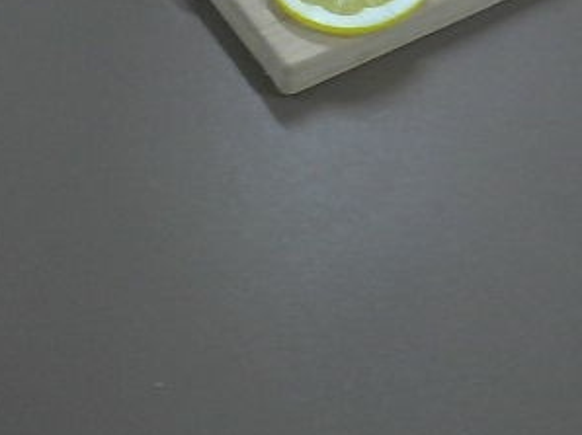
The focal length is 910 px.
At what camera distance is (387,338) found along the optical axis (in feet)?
0.890

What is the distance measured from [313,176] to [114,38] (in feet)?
0.304

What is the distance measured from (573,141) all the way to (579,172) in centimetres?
1.3

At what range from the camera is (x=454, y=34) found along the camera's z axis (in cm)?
33.6

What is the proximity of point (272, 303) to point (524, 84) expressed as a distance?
125mm

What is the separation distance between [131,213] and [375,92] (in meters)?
0.095

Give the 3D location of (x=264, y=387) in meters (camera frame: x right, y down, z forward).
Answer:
(-0.007, 0.049, 0.264)

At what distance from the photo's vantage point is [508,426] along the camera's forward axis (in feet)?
0.842

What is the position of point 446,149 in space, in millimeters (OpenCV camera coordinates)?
(53, -23, 308)

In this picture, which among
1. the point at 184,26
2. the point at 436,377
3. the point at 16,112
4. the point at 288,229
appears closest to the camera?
the point at 436,377

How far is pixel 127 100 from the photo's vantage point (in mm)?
319

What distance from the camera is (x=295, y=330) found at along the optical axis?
0.896 ft

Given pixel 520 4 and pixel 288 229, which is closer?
pixel 288 229

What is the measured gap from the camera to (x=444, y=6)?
0.325 m

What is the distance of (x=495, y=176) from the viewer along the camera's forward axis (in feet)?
0.991

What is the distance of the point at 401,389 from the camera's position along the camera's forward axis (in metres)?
0.263

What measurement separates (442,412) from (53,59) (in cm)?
18.3

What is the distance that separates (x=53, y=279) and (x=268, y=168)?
7.5 centimetres

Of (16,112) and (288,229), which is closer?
(288,229)

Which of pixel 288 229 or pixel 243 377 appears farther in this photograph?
pixel 288 229

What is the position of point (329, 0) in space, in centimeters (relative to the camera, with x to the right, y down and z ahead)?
(1.3, -7.5, 31.4)

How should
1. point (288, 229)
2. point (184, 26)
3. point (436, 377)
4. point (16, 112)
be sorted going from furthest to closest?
point (184, 26), point (16, 112), point (288, 229), point (436, 377)

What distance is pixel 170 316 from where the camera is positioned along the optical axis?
0.276m
